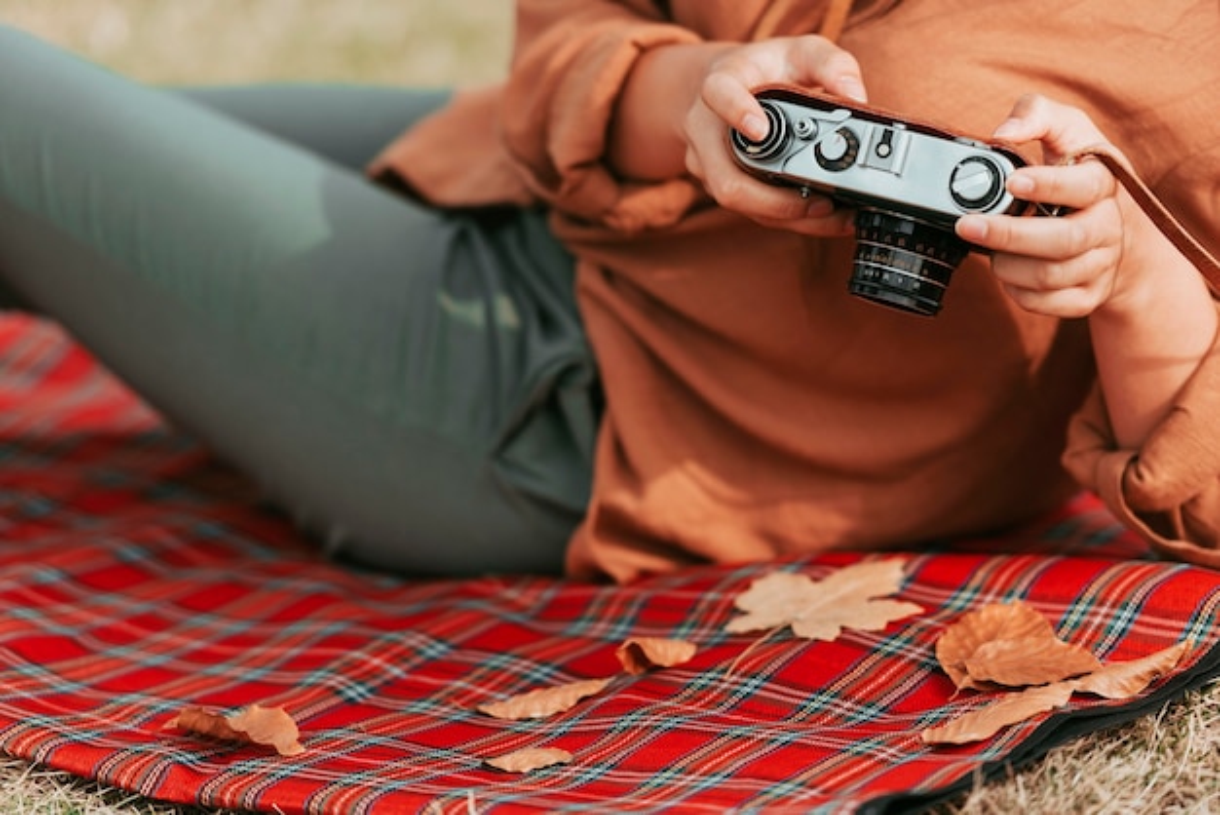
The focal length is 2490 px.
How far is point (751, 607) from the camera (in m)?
1.340
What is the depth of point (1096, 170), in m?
1.137
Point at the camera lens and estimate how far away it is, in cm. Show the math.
Location: (903, 260)
Opposite edges: (856, 240), (948, 279)
Apparent span = sqrt((948 - 856)^2 + (279 - 240)^2) = 100 px
Actual span ≈ 4.7 cm
Depth = focal length * actual span / apparent span = 2490 * 4.7 / 100 = 117.0 cm
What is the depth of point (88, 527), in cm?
161.8
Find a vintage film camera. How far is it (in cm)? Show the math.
Location: (885, 186)
Opposite edges: (757, 96), (967, 244)
Apparent span = sqrt((967 - 757)^2 + (244 - 96)^2) = 257 px
Actual span ≈ 11.9 cm
Depth = focal length * actual span / apparent span = 2490 * 11.9 / 257 = 115.3 cm
